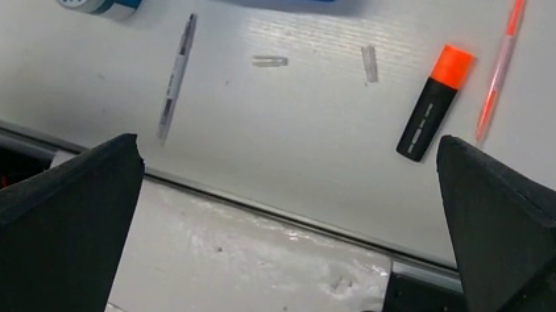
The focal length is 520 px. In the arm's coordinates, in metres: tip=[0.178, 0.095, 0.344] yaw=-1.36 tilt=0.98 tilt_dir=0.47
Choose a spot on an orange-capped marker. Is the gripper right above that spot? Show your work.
Orange-capped marker: at (452, 67)
Spot straight below the gripper: (439, 125)
Error right in the picture ≈ 0.014 m
Error up in the picture ≈ 0.049 m
Picture right, in the arm's axes = (cos(yaw), sin(yaw)) = (cos(-1.36), sin(-1.36)) = (0.209, -0.978)
Picture up, in the arm's axes = (-sin(yaw), cos(yaw)) = (0.978, 0.209)
Move = error right · picture right + error up · picture up = 0.014 · (0.209, -0.978) + 0.049 · (0.978, 0.209) = (0.051, -0.003) m
New position = tip + move = (0.178, 0.095) + (0.051, -0.003) = (0.229, 0.092) m
Length of the move = √(0.051² + (-0.003)²) = 0.051 m
Lined up (within 0.02 m)? 0.051 ≥ 0.02, so no
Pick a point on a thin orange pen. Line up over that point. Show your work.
Thin orange pen: at (505, 52)
Spot straight below the gripper: (439, 125)
Error right in the picture ≈ 0.056 m
Error up in the picture ≈ 0.063 m
Picture right, in the arm's axes = (cos(yaw), sin(yaw)) = (cos(-1.36), sin(-1.36)) = (0.209, -0.978)
Picture up, in the arm's axes = (-sin(yaw), cos(yaw)) = (0.978, 0.209)
Move = error right · picture right + error up · picture up = 0.056 · (0.209, -0.978) + 0.063 · (0.978, 0.209) = (0.073, -0.042) m
New position = tip + move = (0.178, 0.095) + (0.073, -0.042) = (0.251, 0.053) m
Length of the move = √(0.073² + (-0.042)²) = 0.084 m
Lined up to begin with (within 0.02 m)? 0.084 ≥ 0.02, so no
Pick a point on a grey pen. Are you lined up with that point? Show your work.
Grey pen: at (174, 84)
Spot straight below the gripper: (439, 125)
Error right in the picture ≈ -0.276 m
Error up in the picture ≈ 0.041 m
Picture right, in the arm's axes = (cos(yaw), sin(yaw)) = (cos(-1.36), sin(-1.36)) = (0.209, -0.978)
Picture up, in the arm's axes = (-sin(yaw), cos(yaw)) = (0.978, 0.209)
Move = error right · picture right + error up · picture up = -0.276 · (0.209, -0.978) + 0.041 · (0.978, 0.209) = (-0.018, 0.278) m
New position = tip + move = (0.178, 0.095) + (-0.018, 0.278) = (0.160, 0.373) m
Length of the move = √((-0.018)² + 0.278²) = 0.279 m
Lined up (within 0.02 m)? 0.279 ≥ 0.02, so no
